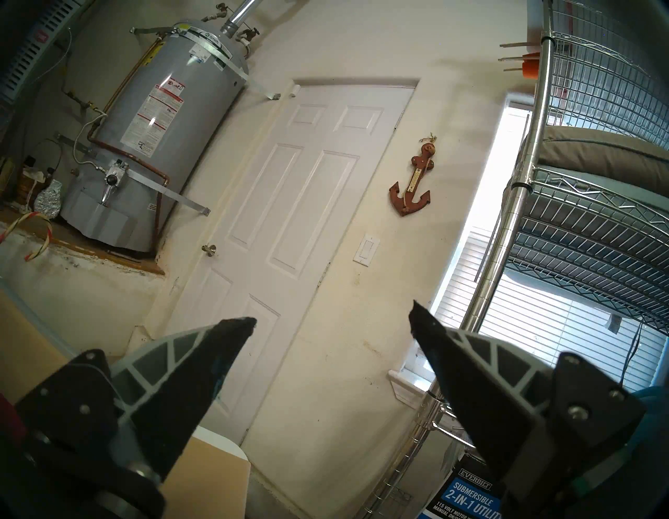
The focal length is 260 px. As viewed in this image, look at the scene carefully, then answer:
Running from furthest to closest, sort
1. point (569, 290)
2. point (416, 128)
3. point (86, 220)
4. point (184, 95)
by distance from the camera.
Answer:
point (184, 95), point (86, 220), point (416, 128), point (569, 290)

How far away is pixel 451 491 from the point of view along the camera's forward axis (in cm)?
30.5

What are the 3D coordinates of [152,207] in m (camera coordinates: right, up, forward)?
(-1.082, 0.303, 1.422)

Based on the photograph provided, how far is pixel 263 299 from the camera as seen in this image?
46.64 inches

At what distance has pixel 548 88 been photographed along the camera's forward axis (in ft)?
1.108

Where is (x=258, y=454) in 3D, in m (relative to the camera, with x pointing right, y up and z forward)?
(-0.307, -0.829, 0.956)

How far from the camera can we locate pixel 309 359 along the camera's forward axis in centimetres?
97.6

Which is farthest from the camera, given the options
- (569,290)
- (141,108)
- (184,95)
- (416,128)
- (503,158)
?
(184,95)

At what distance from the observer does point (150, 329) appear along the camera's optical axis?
1469 millimetres

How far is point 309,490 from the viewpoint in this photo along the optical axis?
2.677 feet

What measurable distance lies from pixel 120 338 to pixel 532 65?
2378 millimetres

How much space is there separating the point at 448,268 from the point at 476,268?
107mm

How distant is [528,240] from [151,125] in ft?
5.862

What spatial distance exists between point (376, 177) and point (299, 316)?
678 millimetres

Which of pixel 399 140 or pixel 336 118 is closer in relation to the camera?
pixel 399 140

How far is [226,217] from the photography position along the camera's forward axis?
1.480 m

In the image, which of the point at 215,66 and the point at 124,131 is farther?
the point at 215,66

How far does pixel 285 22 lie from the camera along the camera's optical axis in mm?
1906

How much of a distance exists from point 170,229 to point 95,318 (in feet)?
2.407

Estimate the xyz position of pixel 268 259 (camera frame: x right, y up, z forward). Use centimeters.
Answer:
(-30.8, -0.9, 124.2)

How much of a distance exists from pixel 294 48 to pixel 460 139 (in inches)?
60.12

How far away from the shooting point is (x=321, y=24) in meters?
1.638

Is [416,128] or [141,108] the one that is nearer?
[416,128]
